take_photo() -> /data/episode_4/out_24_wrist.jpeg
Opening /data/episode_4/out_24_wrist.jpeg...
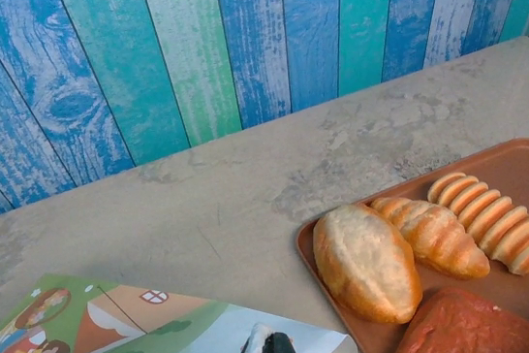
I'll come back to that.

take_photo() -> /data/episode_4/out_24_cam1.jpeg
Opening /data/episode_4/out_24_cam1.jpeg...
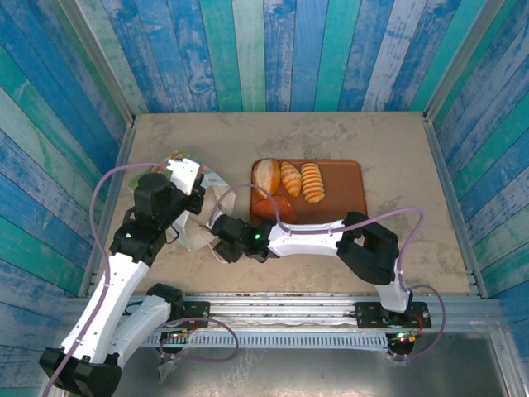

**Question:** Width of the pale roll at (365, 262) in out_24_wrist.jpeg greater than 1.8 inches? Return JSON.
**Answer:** {"answer": true}

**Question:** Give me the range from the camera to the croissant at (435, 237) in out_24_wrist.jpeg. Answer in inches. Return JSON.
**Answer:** {"answer_in": 15.3}

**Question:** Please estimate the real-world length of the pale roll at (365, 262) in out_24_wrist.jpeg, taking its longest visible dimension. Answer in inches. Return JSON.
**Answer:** {"answer_in": 5.2}

